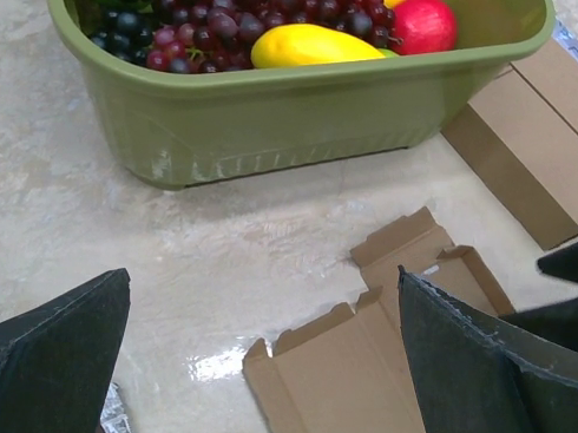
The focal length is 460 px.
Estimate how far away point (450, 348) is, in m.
0.102
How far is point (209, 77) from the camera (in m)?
0.262
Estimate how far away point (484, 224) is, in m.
0.466
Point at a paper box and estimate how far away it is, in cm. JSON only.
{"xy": [534, 164], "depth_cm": 45.0}
